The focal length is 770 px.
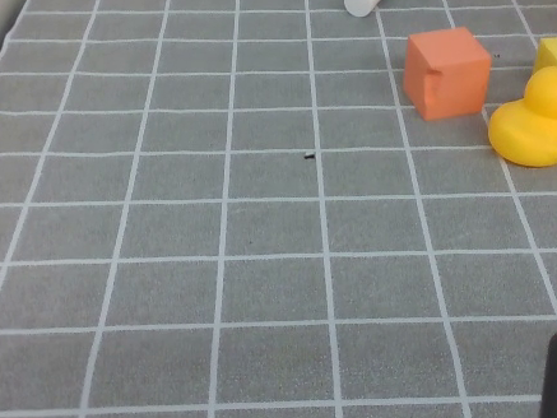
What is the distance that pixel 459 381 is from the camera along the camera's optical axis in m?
0.31

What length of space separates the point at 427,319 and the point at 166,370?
4.49 inches

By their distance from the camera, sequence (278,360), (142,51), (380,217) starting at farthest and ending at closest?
(142,51) → (380,217) → (278,360)

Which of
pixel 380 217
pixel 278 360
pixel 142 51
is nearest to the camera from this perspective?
pixel 278 360

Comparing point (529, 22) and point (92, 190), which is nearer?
point (92, 190)

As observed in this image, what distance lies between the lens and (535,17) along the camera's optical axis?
20.68 inches

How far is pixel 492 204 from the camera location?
0.39 meters

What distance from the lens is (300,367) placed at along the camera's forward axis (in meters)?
0.32

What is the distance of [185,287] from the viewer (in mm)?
355

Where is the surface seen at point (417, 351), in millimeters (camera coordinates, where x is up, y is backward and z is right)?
(-60, -325, 59)

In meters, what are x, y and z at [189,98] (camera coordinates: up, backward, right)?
(0.067, -0.467, -0.054)

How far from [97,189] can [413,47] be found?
0.19 m

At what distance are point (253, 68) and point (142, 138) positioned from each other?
9.4 cm

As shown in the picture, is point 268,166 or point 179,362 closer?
point 179,362

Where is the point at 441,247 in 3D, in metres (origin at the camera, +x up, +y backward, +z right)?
(-0.019, -0.368, 0.078)

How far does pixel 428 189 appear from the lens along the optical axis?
15.72 inches

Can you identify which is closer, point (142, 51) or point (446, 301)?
point (446, 301)

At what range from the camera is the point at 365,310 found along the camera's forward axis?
0.34 meters

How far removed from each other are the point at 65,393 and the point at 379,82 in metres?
0.26

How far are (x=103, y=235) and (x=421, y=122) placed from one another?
189mm

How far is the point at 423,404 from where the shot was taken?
0.31 meters

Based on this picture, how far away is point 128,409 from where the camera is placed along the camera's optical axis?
12.18 inches

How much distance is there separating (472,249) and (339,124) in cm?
11.8
